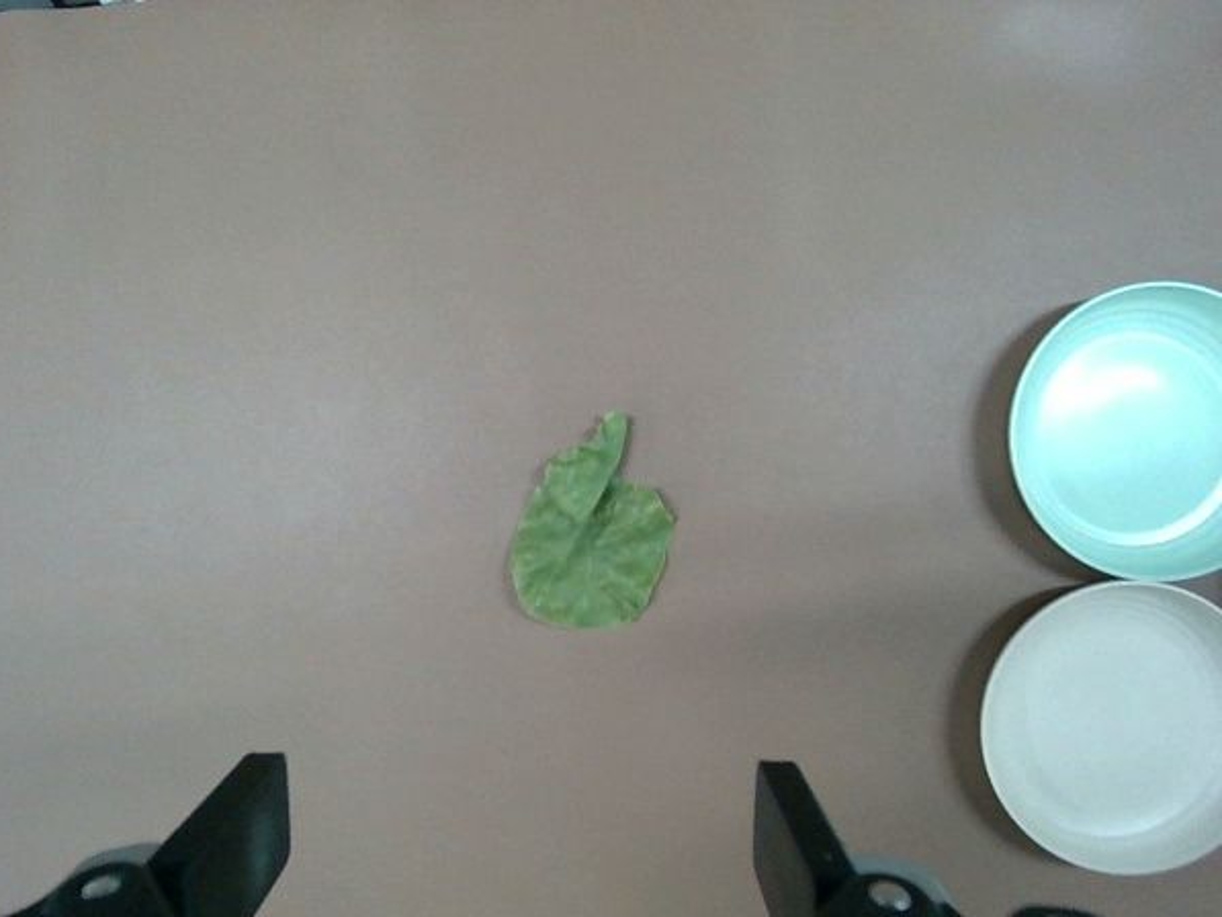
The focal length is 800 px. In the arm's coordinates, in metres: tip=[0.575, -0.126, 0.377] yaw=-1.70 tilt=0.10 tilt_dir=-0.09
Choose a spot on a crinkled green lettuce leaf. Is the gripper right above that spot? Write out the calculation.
Crinkled green lettuce leaf: pixel (592, 541)
Spot straight below the gripper: (562, 595)
Offset right in the image ~ 0.020 m
Offset up in the image ~ 0.037 m
Image right, in the arm's axes = (cos(yaw), sin(yaw)) = (cos(-1.70), sin(-1.70)) = (-0.129, -0.992)
Image up, in the arm's axes = (-sin(yaw), cos(yaw)) = (0.992, -0.129)
Move = offset right * image right + offset up * image up = 0.020 * (-0.129, -0.992) + 0.037 * (0.992, -0.129) = (0.034, -0.025) m
Goal = tip + move = (0.575, -0.126) + (0.034, -0.025) = (0.609, -0.151) m
Length of the move = sqrt(0.034**2 + (-0.025)**2) = 0.042 m
Lined up (within 0.02 m)? 0.042 >= 0.02, so no
